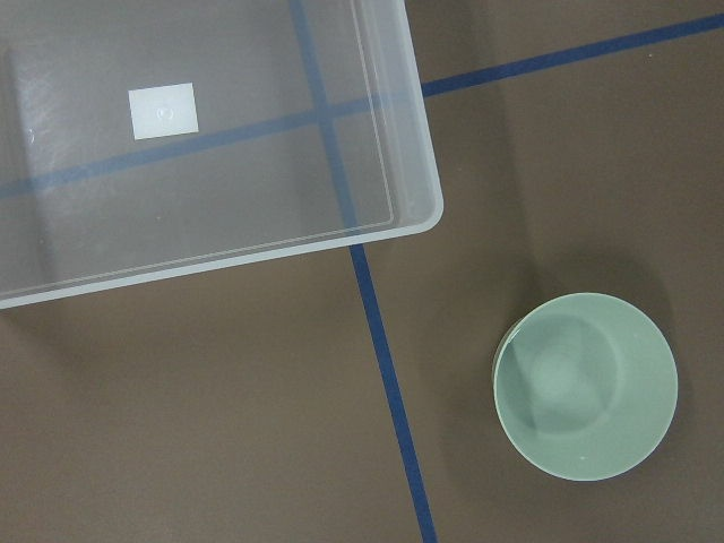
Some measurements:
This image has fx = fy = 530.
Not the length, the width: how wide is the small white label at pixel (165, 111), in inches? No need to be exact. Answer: My estimate is 2 inches.
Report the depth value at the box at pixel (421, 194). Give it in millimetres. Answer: 301 millimetres or so.
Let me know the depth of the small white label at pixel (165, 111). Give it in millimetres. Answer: Its depth is about 369 millimetres.
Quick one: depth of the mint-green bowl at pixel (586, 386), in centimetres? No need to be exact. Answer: The depth is 38 centimetres.
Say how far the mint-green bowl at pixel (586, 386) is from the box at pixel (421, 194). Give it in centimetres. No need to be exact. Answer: I get 20 centimetres.
